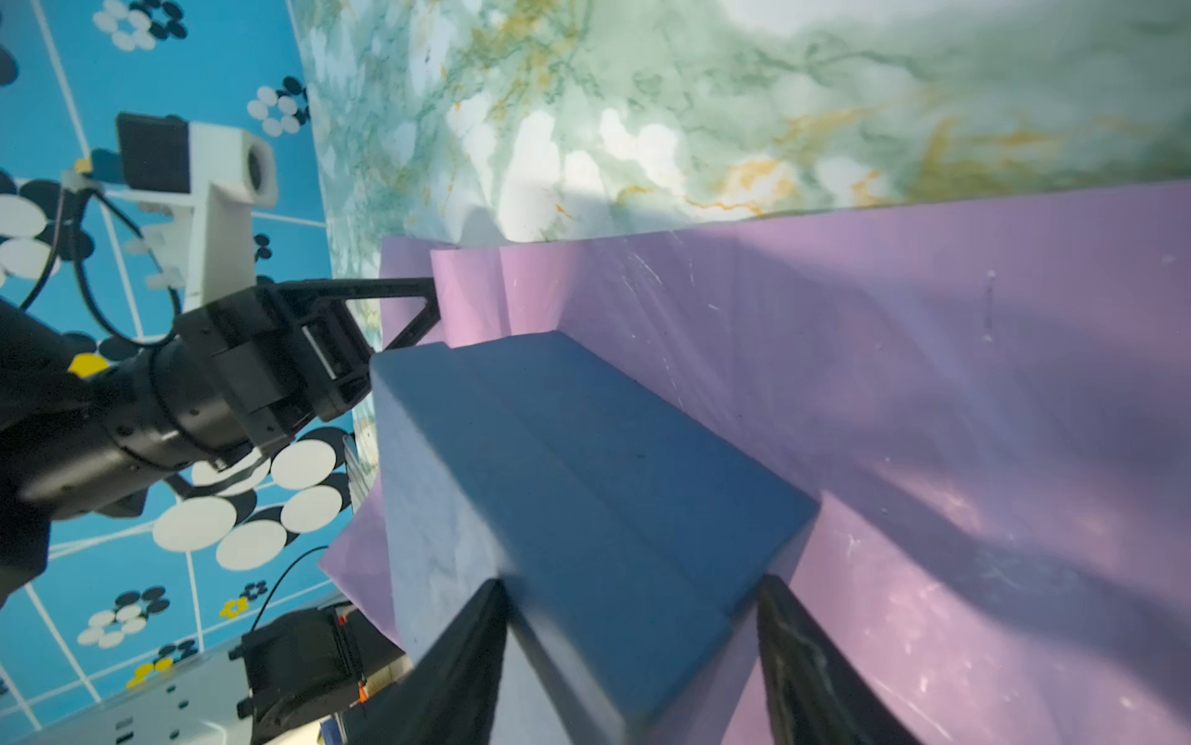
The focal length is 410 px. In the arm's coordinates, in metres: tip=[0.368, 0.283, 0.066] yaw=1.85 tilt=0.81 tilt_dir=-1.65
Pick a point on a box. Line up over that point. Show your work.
Box: at (580, 452)
Spot straight below the gripper: (625, 599)
Offset right in the image ≈ -0.027 m
Offset up in the image ≈ 0.022 m
Image right, in the arm's axes = (cos(yaw), sin(yaw)) = (cos(1.85), sin(1.85)) = (-0.276, 0.961)
Image up, in the arm's axes = (-sin(yaw), cos(yaw)) = (-0.961, -0.276)
Move = offset right * image right + offset up * image up = -0.027 * (-0.276, 0.961) + 0.022 * (-0.961, -0.276) = (-0.014, -0.032) m
Target = tip + move = (0.368, 0.283) + (-0.014, -0.032) = (0.354, 0.251) m
Distance to move = sqrt((-0.014)^2 + (-0.032)^2) = 0.035 m
Lined up before moving (within 0.02 m)? 0.035 >= 0.02, so no
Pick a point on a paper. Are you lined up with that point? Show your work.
Paper: at (903, 354)
Spot straight below the gripper: (625, 599)
Offset right in the image ≈ 0.037 m
Offset up in the image ≈ 0.051 m
Image right, in the arm's axes = (cos(yaw), sin(yaw)) = (cos(1.85), sin(1.85)) = (-0.276, 0.961)
Image up, in the arm's axes = (-sin(yaw), cos(yaw)) = (-0.961, -0.276)
Move = offset right * image right + offset up * image up = 0.037 * (-0.276, 0.961) + 0.051 * (-0.961, -0.276) = (-0.059, 0.021) m
Target = tip + move = (0.368, 0.283) + (-0.059, 0.021) = (0.309, 0.304) m
Distance to move = sqrt((-0.059)^2 + 0.021^2) = 0.063 m
Lined up (within 0.02 m)? 0.063 >= 0.02, so no
